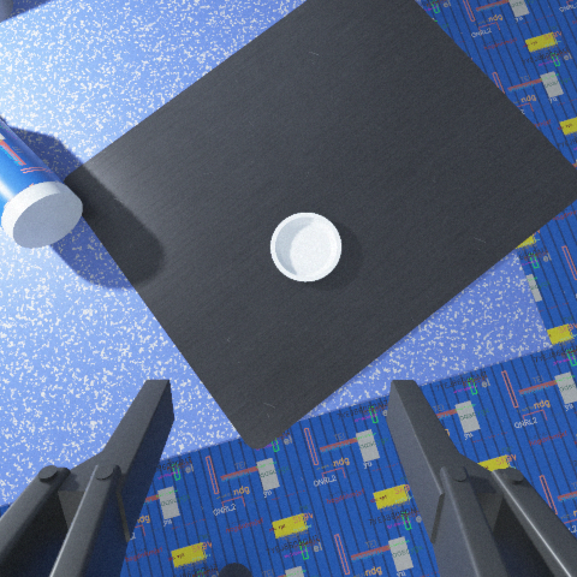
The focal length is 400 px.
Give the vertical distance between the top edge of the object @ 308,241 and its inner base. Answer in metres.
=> 0.008 meters
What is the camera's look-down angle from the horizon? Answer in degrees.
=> 82 degrees
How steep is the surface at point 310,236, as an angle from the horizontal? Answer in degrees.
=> 0 degrees
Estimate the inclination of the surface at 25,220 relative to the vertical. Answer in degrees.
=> 1 degree
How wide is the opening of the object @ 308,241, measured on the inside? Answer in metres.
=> 0.058 meters
